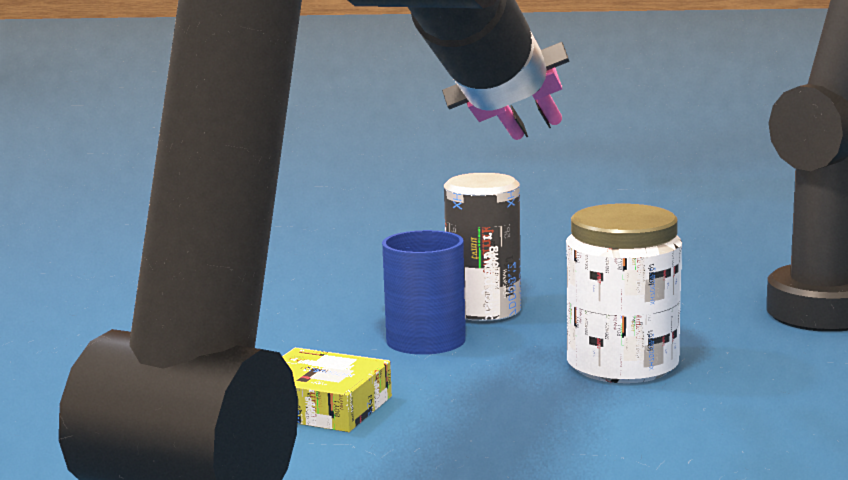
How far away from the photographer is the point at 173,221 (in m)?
0.555

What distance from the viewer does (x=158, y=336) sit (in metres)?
0.551

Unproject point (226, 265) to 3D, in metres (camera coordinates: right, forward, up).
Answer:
(-0.082, 0.555, -0.011)

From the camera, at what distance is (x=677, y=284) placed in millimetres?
1022

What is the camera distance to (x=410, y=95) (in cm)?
228.6

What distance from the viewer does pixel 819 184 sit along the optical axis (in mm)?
1105

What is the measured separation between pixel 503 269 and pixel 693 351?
0.178 m

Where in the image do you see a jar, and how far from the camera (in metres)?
[623, 292], 1.001 metres

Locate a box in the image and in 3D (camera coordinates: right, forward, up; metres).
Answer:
[338,387], at (-0.062, 0.959, -0.106)

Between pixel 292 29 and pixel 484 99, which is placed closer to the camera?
pixel 292 29

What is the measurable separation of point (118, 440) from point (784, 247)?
955mm

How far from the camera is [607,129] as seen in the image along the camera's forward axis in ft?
6.420

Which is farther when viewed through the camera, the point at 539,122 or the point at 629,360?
the point at 539,122

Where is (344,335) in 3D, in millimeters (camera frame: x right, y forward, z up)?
(-69, 1150, -83)

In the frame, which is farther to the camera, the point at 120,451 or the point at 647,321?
the point at 647,321

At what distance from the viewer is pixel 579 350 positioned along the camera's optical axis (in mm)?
1035

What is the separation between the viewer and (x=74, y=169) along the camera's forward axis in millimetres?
1812

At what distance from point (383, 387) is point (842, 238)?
41.3 cm

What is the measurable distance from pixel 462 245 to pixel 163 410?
0.584 meters
